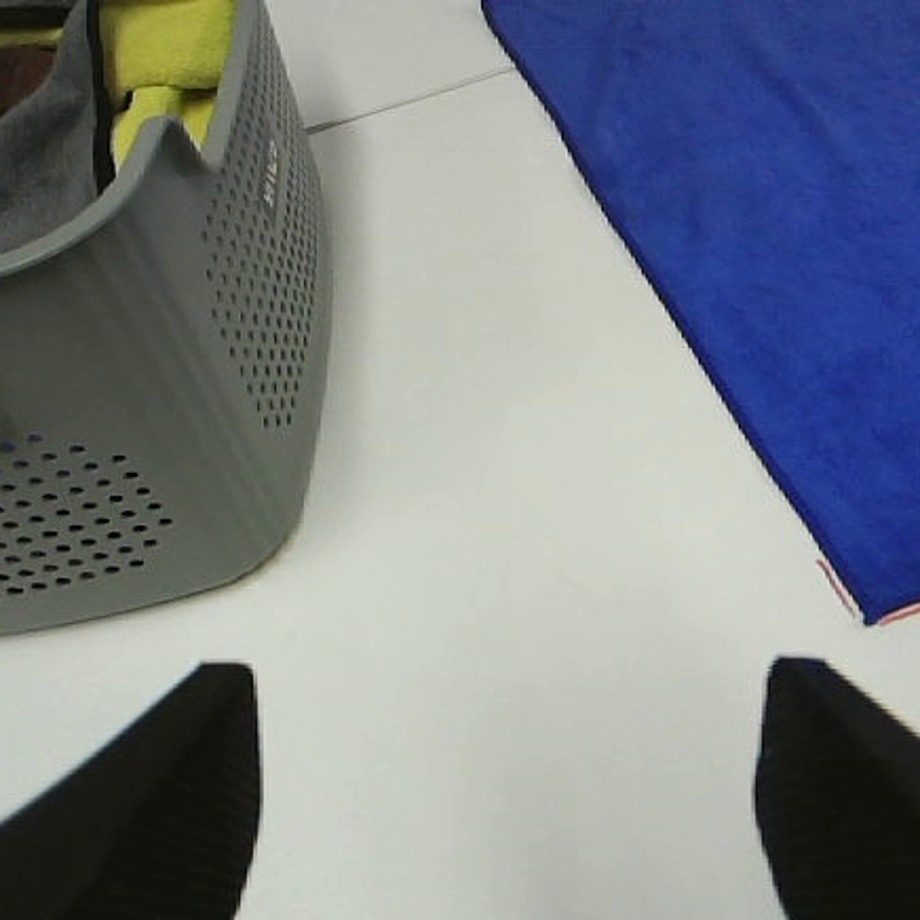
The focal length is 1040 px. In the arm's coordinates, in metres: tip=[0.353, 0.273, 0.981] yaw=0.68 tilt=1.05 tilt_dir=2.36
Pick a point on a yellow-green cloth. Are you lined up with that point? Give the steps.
Yellow-green cloth: pixel (184, 53)
Going straight down, the gripper lands: below the picture
Offset right in the picture ≈ -0.166 m
Offset up in the picture ≈ 0.391 m
Picture right, in the arm's axes = (cos(yaw), sin(yaw)) = (cos(0.68), sin(0.68)) = (0.778, 0.629)
Picture up, in the arm's axes = (-sin(yaw), cos(yaw)) = (-0.629, 0.778)
Move = offset right * picture right + offset up * picture up = -0.166 * (0.778, 0.629) + 0.391 * (-0.629, 0.778) = (-0.375, 0.200) m
New position = tip + move = (0.353, 0.273) + (-0.375, 0.200) = (-0.022, 0.473) m
Distance to move = sqrt((-0.375)^2 + 0.200^2) = 0.425 m
Lined up (within 0.02 m)? 0.425 >= 0.02, so no
